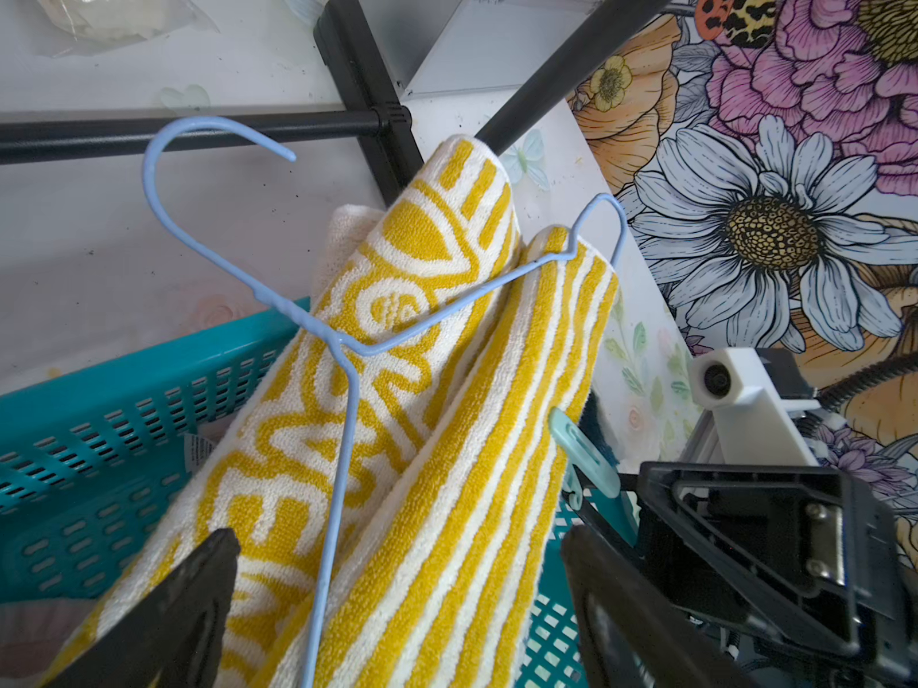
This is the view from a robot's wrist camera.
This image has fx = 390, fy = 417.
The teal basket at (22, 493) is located 0.182 m from the end effector's fingertips.
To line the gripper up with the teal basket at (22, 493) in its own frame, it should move 0.166 m left and 0.046 m down.
